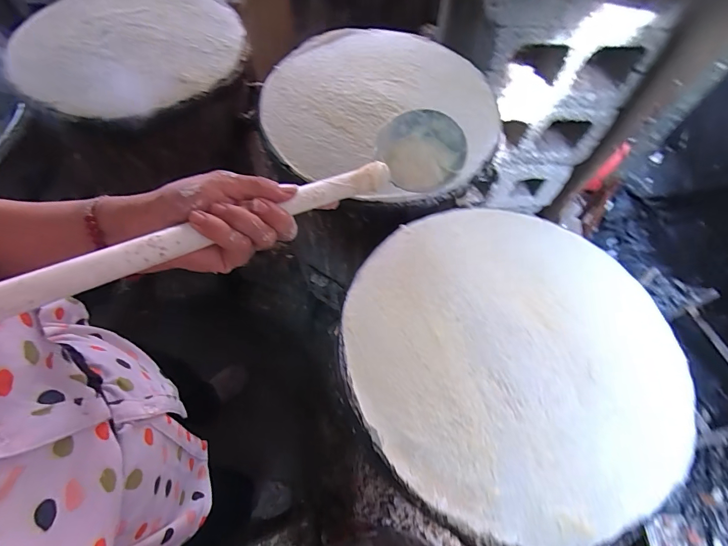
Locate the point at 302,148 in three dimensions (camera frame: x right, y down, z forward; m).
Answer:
(-0.095, -0.191, 0.580)

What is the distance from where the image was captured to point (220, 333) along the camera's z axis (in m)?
1.15

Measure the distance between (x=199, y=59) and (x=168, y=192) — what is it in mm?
512

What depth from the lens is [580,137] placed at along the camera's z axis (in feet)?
3.60

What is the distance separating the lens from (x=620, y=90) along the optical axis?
959mm

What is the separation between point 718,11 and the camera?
74.7 cm

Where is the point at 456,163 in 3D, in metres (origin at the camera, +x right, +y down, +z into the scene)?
(0.092, -0.109, 0.382)

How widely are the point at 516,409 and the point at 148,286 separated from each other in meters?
1.04

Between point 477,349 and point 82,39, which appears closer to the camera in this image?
point 477,349

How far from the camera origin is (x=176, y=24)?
0.68m

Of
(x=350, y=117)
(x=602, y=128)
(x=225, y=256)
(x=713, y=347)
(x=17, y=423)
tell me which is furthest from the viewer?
(x=713, y=347)

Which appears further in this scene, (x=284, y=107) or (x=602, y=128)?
(x=602, y=128)

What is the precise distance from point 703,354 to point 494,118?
3.847 feet

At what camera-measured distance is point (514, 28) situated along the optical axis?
0.83 m

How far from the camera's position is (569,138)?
1.11 m

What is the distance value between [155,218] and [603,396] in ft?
1.51

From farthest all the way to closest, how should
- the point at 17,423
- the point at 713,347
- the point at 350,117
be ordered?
the point at 713,347 → the point at 350,117 → the point at 17,423

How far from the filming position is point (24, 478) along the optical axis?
0.667ft

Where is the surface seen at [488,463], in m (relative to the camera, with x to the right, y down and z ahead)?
(0.122, 0.188, 0.373)

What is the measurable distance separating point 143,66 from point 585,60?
918 millimetres

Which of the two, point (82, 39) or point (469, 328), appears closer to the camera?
point (469, 328)

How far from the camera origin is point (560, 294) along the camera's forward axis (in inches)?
18.03

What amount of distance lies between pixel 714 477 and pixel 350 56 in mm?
1473
